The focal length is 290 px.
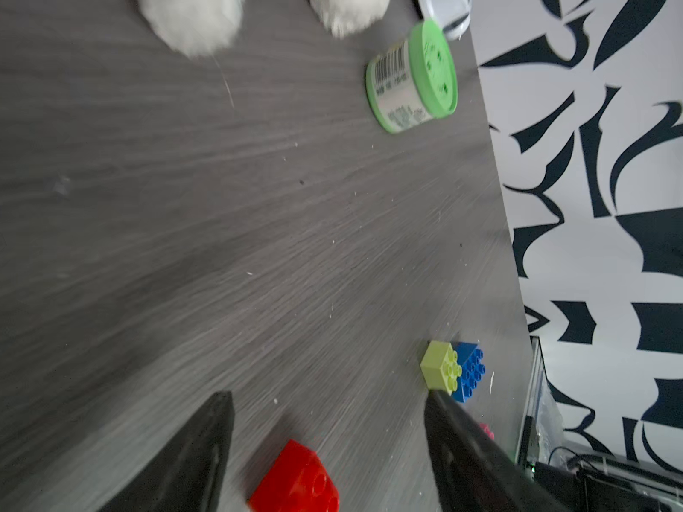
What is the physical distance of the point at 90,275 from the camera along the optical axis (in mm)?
93

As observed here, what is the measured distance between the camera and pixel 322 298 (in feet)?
0.583

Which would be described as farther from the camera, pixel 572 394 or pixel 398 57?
pixel 572 394

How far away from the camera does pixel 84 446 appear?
8.9 centimetres

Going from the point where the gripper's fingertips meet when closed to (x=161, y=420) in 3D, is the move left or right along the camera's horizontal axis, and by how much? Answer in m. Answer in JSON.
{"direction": "left", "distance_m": 0.063}

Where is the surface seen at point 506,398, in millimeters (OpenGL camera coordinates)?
(255, -208, -471)

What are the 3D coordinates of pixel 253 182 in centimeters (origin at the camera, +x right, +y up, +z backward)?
(-4.6, 3.6, -14.6)

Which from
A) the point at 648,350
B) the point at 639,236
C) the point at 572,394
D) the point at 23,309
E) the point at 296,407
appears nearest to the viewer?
the point at 23,309

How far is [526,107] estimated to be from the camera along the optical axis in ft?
1.825

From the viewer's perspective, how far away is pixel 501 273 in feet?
1.705

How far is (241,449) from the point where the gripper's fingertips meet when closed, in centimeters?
6.4

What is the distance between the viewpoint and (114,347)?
0.097 m

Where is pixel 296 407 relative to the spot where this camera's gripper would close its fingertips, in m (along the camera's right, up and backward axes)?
(-0.019, -0.030, -0.060)

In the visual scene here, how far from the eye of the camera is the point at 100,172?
97 millimetres

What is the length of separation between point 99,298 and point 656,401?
3.044 feet

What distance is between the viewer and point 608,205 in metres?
0.547

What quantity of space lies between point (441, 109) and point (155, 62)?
19.5cm

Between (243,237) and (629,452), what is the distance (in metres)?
0.973

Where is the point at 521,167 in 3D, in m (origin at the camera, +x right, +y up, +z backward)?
(0.360, 0.167, -0.596)

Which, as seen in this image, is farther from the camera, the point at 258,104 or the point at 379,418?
the point at 379,418

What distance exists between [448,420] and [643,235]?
681 mm

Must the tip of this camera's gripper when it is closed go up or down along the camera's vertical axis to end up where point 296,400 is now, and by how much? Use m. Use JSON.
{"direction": "down", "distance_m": 0.026}

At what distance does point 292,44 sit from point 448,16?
0.803ft

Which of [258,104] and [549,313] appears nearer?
[258,104]

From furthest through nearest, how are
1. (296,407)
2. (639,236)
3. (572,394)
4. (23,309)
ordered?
(572,394) > (639,236) > (296,407) > (23,309)

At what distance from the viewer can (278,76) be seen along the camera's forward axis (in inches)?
6.47

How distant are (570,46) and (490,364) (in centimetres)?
51.1
